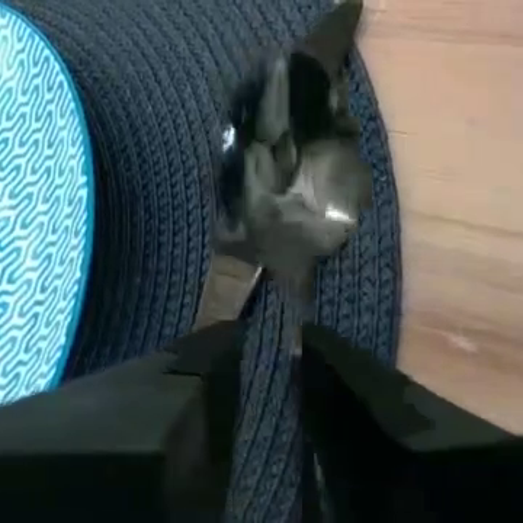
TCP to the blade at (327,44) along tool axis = 0.052 metres
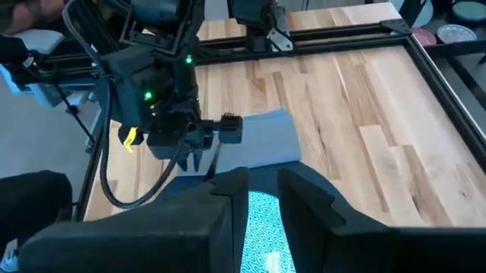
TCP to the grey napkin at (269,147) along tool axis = 0.350 metres
